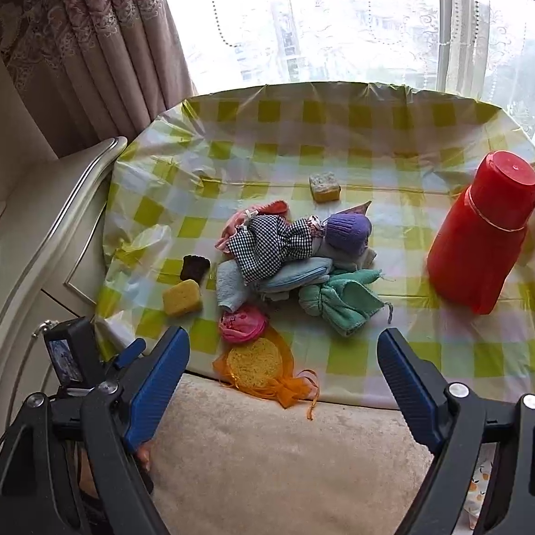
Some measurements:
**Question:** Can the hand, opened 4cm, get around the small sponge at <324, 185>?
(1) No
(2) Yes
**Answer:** 1

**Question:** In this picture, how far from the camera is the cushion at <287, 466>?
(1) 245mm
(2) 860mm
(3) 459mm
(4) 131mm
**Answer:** 1

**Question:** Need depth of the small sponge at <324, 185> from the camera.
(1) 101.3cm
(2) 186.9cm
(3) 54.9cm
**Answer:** 3

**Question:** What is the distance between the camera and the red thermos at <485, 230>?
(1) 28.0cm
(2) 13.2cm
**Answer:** 1

